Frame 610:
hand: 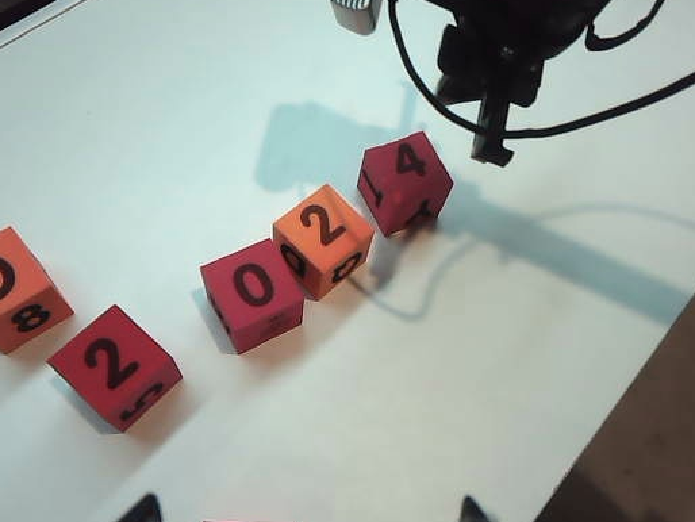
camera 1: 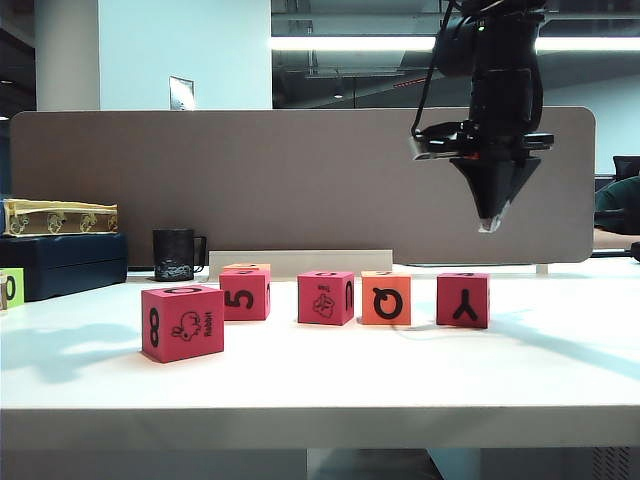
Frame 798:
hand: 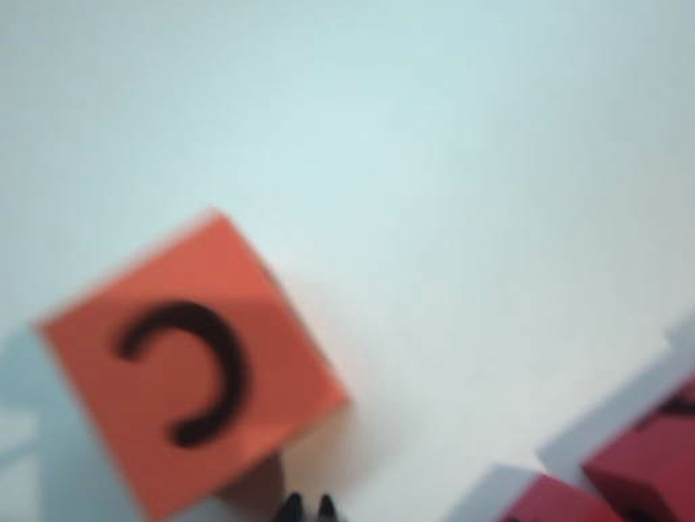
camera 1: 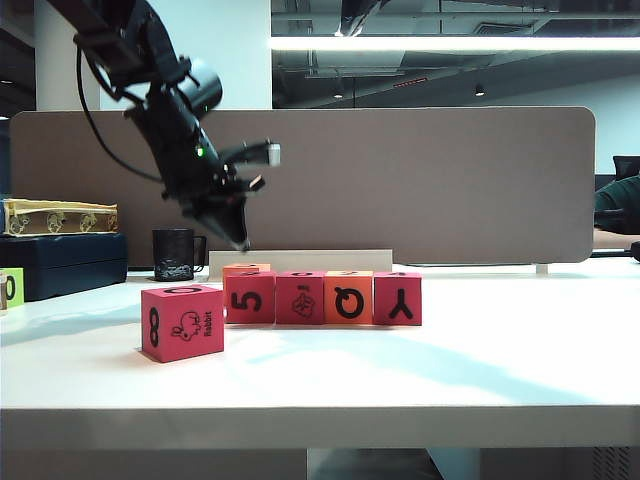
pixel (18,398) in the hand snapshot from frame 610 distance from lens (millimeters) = 404
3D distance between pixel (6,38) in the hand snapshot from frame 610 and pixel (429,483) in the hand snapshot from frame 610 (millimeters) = 488
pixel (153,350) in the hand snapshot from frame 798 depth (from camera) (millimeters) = 133
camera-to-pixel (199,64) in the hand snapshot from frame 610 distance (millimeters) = 535
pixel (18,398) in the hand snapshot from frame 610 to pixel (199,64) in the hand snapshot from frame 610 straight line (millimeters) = 301
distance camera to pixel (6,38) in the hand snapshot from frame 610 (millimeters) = 523
